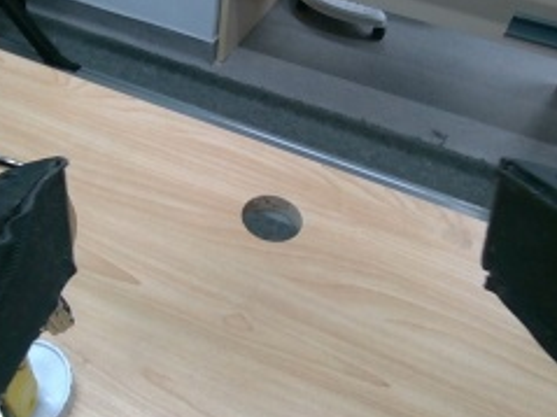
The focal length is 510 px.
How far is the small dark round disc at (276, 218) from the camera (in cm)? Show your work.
Real span ~ 4.8 cm
Opposite edges: (243, 218), (301, 218)
Apparent span = 301 - 243 = 58 px
Depth = focal length * real span / apparent span = 510 * 4.8 / 58 = 42.2 cm
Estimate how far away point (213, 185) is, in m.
0.43
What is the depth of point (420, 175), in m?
1.39
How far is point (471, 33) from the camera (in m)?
1.35
